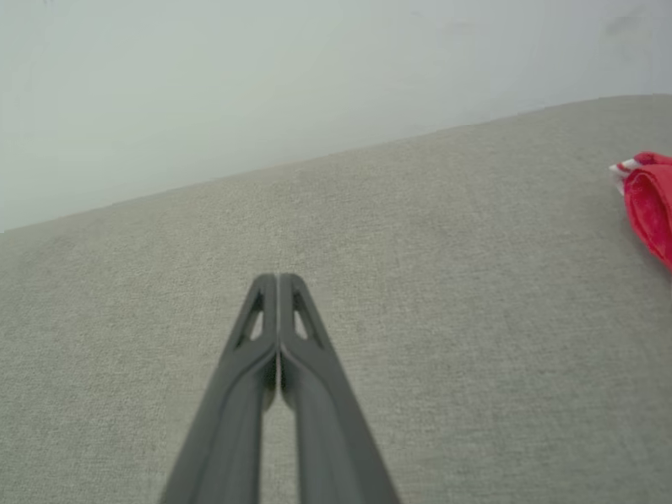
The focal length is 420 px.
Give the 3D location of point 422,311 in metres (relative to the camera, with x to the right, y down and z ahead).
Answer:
(0.052, 0.036, 0.264)

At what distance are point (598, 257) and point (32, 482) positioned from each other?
14.64 inches

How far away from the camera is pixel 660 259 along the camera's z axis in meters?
0.256

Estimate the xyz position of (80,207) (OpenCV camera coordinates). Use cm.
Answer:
(-49.4, -8.9, 73.9)

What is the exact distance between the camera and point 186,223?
415mm

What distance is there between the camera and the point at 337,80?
2.054 ft

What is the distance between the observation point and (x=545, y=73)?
63.1cm

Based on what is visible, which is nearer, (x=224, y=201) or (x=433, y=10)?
(x=224, y=201)

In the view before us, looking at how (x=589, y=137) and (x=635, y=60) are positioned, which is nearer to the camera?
(x=589, y=137)

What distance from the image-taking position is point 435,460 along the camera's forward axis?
19.9cm

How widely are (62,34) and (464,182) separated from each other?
620mm

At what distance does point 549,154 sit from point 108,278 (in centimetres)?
40.8

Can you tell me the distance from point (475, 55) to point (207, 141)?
421 mm

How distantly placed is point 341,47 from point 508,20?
8.79 inches

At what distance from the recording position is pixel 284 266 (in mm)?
319

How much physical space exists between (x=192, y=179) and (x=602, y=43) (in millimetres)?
637

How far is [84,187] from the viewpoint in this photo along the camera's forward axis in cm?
71.6

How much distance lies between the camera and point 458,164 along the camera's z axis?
1.316 feet

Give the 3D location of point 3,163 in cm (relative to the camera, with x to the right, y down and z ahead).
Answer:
(-62.2, -17.0, 69.0)

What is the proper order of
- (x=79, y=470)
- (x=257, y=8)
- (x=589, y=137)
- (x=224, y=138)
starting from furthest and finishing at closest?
(x=224, y=138)
(x=257, y=8)
(x=589, y=137)
(x=79, y=470)

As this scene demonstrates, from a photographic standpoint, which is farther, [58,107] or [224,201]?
[58,107]

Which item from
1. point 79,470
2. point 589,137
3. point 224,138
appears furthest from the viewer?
point 224,138

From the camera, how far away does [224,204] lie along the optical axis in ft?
1.414
